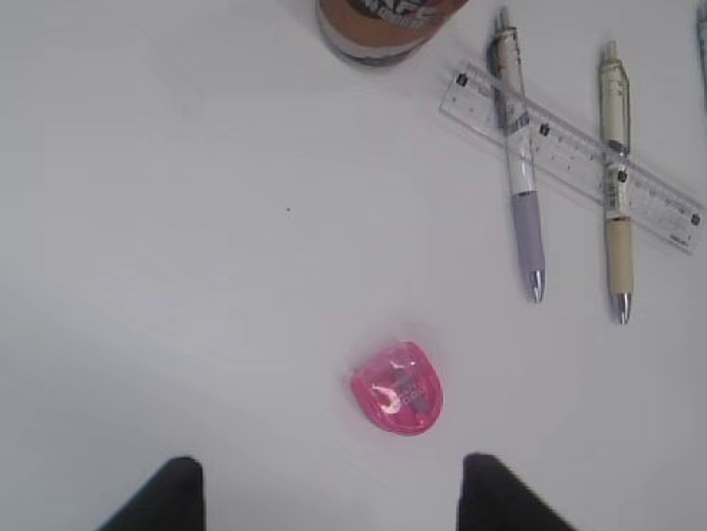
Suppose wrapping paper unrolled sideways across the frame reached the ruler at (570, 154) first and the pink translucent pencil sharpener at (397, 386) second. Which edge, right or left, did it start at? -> right
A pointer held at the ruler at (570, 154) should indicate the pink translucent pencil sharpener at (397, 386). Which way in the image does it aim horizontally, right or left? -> left
